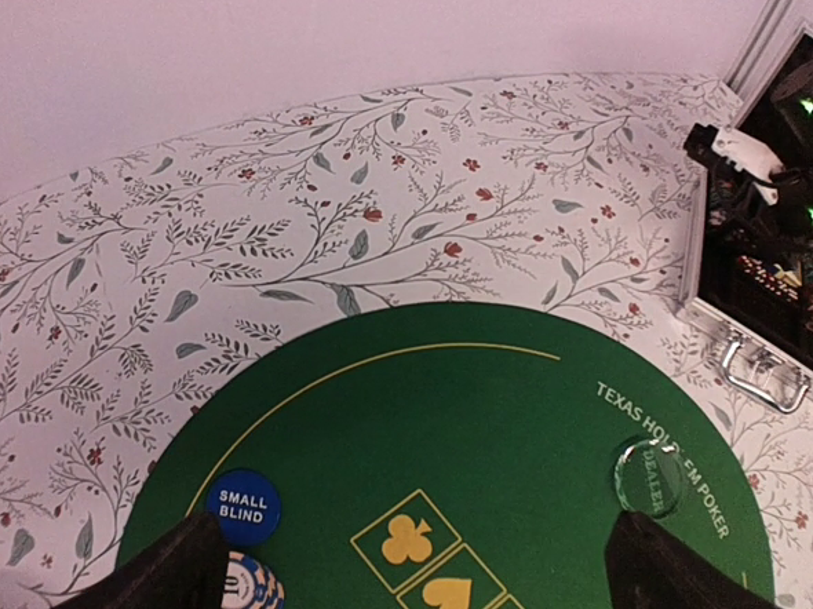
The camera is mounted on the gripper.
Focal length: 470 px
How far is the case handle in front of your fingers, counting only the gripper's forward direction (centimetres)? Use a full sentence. Only counting the approach direction, the case handle is forward of the fingertip plane by 23.4 cm.
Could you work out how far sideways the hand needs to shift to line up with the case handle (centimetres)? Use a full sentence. In the left-right direction, the case handle is displaced from the claw by 27.8 cm right.
